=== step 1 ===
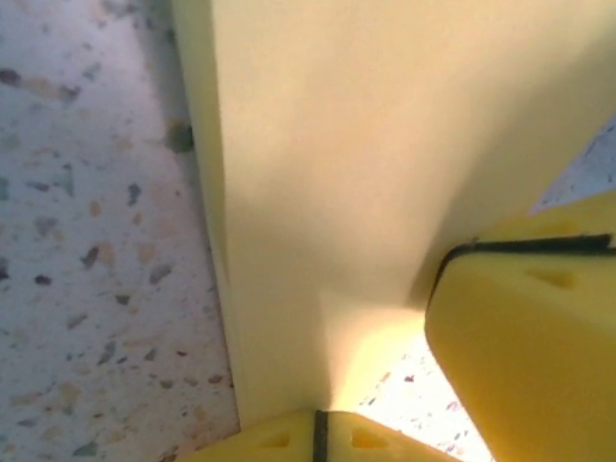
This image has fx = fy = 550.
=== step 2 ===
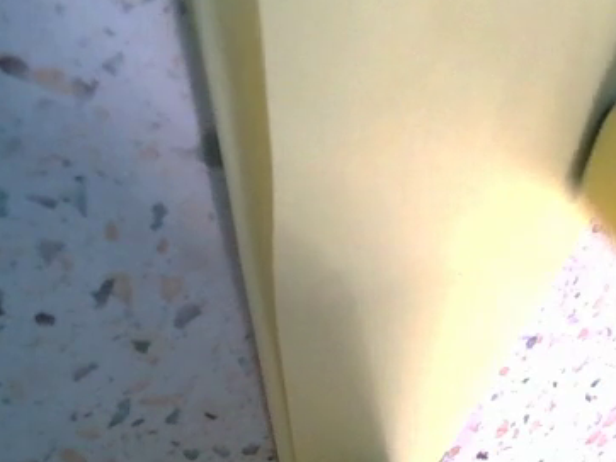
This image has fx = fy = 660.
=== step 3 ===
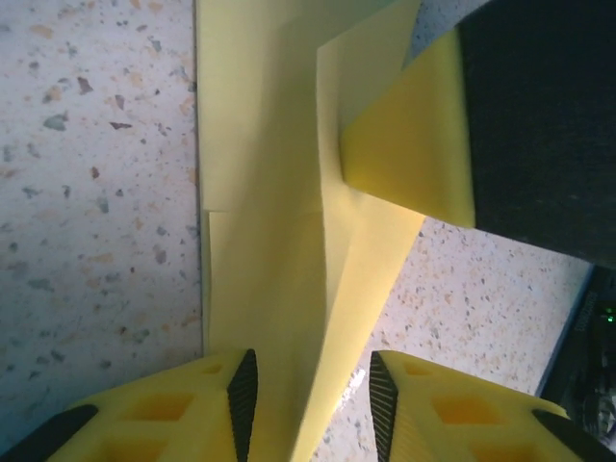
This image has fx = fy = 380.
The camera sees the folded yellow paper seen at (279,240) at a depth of 10.6 cm.
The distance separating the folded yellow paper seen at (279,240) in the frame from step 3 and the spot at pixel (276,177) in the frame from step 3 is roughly 1.8 cm.
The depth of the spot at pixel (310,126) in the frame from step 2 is 6.3 cm.
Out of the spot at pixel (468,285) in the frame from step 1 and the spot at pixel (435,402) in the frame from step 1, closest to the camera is the spot at pixel (468,285) in the frame from step 1.
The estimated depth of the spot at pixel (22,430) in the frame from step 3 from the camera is 7.1 cm.
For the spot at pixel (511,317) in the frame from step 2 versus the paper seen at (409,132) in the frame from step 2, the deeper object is the spot at pixel (511,317) in the frame from step 2.
